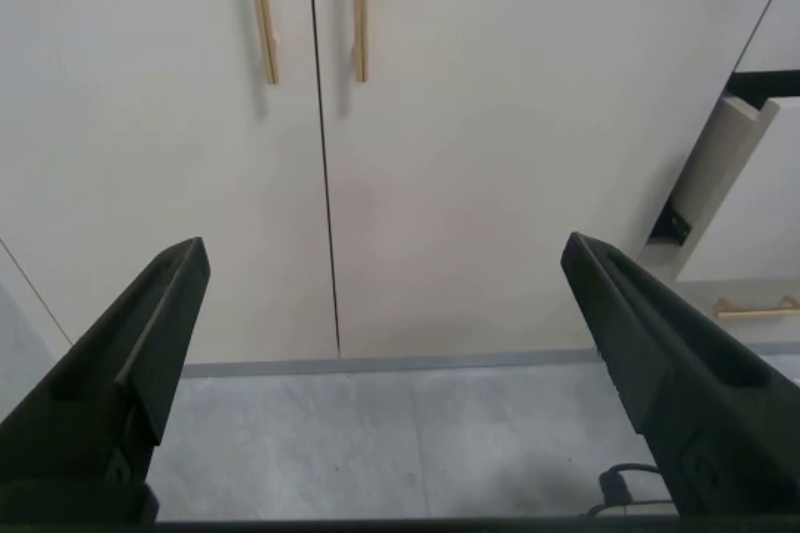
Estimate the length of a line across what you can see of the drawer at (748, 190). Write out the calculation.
True size: about 22.9 cm
Opposite edges: (748, 74), (748, 279)
Size in the image = 279 - 74 = 205 px
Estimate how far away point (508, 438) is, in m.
0.747
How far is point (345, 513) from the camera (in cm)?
67.9
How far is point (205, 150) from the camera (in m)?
0.490
